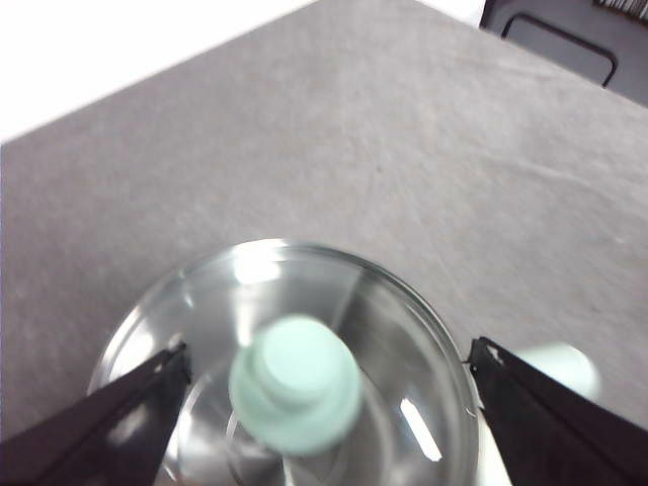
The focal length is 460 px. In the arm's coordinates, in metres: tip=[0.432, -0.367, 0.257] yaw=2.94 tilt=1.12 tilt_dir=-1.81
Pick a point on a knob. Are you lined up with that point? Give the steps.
Knob: pixel (296, 381)
Where the gripper would land if lowered vertically: (326, 436)
Gap right in the image ≈ -0.011 m
Gap up in the image ≈ 0.009 m
Image right, in the arm's axes = (cos(yaw), sin(yaw)) = (cos(2.94), sin(2.94)) = (-0.980, 0.200)
Image up, in the arm's axes = (-sin(yaw), cos(yaw)) = (-0.200, -0.980)
Move = gap right · image right + gap up · image up = -0.011 · (-0.980, 0.200) + 0.009 · (-0.200, -0.980) = (0.009, -0.011) m
New position = tip + move = (0.432, -0.367) + (0.009, -0.011) = (0.441, -0.378) m
Length of the move = √(0.009² + (-0.011)²) = 0.014 m
Lined up (within 0.02 m)? 0.014 < 0.02, so yes
